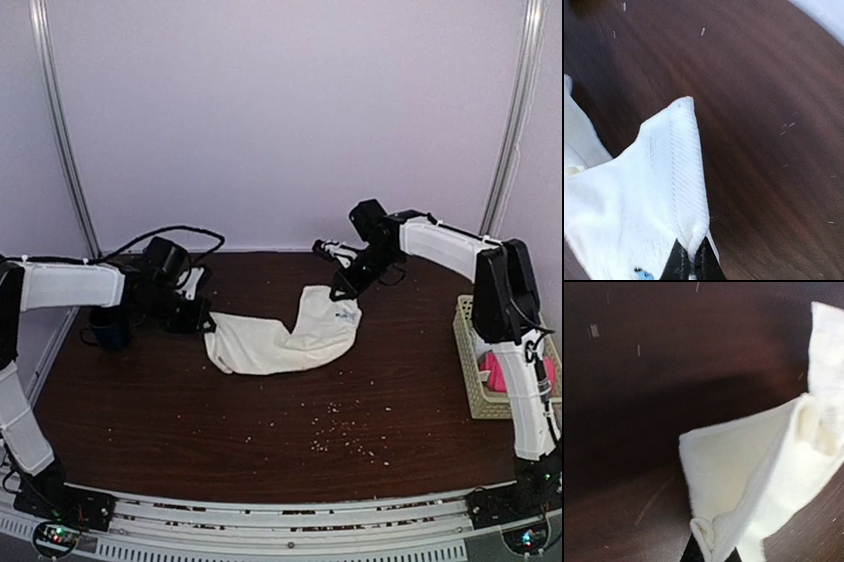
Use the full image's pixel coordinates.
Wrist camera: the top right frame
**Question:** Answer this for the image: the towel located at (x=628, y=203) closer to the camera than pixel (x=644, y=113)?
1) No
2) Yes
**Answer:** 2

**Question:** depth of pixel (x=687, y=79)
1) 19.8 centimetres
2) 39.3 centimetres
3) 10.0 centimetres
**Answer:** 1

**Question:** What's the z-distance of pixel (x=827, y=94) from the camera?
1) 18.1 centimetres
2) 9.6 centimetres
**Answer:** 1

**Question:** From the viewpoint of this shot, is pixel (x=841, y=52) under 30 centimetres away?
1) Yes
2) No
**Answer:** 1

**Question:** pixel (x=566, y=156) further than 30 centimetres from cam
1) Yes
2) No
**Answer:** 2

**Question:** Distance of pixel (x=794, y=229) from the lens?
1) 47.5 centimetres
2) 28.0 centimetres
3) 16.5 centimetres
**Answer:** 3

